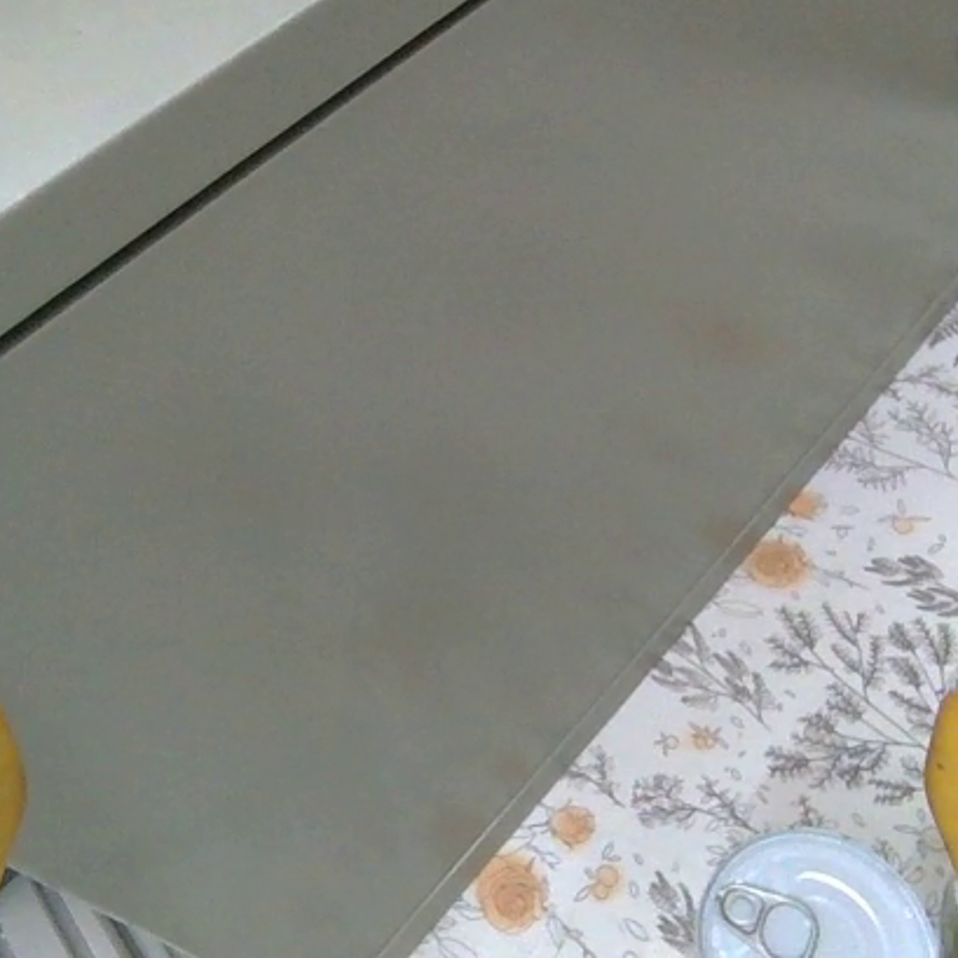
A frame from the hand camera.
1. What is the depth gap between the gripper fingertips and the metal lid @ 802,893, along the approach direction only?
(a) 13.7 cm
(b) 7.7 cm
a
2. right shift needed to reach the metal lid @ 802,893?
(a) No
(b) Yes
b
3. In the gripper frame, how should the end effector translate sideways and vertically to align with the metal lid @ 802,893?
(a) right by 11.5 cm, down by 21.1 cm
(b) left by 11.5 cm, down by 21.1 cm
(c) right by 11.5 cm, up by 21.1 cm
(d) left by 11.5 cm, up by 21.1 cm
a
